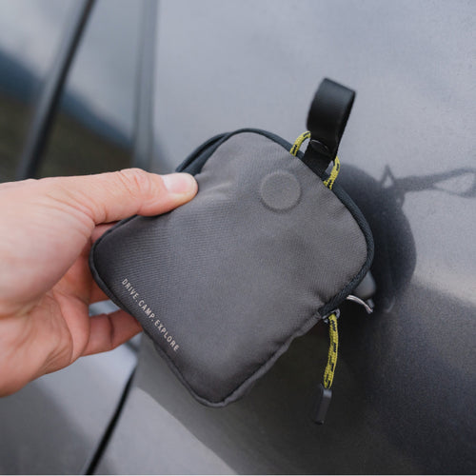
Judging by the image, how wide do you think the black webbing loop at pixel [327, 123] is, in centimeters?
1.9cm.
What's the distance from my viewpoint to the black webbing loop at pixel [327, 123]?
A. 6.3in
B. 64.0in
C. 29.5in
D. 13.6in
D
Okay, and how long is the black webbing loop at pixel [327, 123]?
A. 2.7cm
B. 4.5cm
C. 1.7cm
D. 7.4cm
B
